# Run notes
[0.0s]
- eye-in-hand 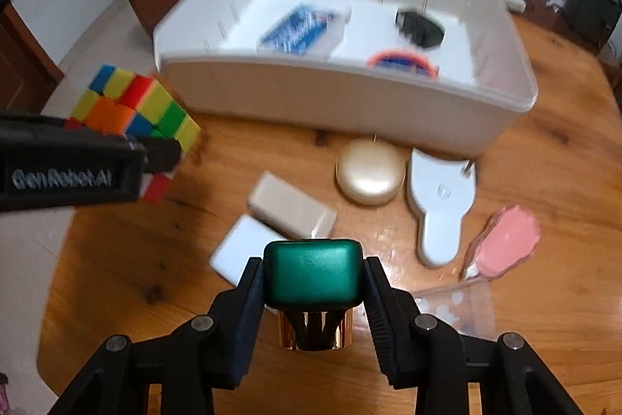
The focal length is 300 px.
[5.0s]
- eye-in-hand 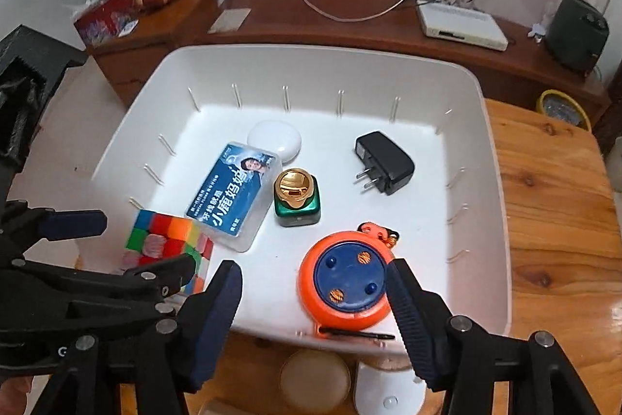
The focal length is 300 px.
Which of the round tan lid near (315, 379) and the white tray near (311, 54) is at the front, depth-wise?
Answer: I'd say the round tan lid.
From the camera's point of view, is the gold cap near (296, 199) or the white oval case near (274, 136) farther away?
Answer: The more distant is the white oval case.
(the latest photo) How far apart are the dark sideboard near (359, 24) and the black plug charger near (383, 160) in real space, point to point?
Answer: Roughly 33.4 inches.
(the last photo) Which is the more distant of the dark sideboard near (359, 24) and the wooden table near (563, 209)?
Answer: That would be the dark sideboard.
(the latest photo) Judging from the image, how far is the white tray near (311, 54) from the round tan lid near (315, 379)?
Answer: About 10.8 inches.
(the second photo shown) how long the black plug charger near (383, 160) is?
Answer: I'd guess 2.4 inches.
